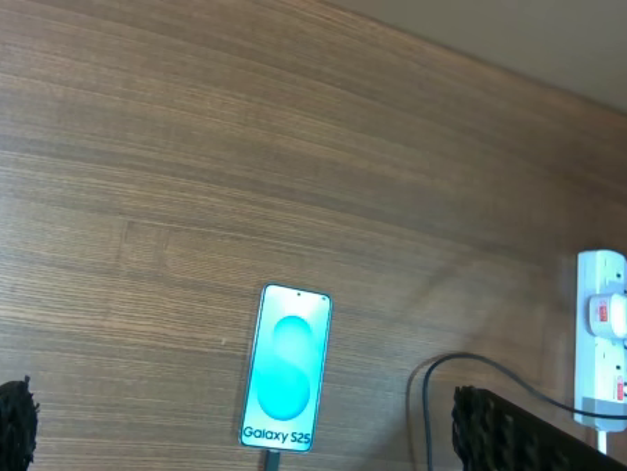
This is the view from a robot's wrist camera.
In the photo, the phone is found to the right of the gripper.
Moving straight along its axis, the tool tip reaches the level of the phone after 25.5 cm.
